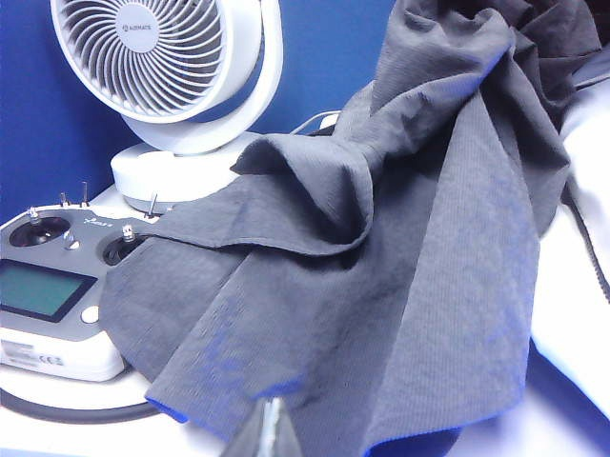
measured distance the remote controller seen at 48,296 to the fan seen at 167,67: 26.8 centimeters
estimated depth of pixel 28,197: 45.4 centimeters
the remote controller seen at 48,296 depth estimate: 29.3 centimeters
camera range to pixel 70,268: 31.3 centimeters
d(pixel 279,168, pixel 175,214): 7.9 centimeters
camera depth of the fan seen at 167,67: 45.2 centimeters
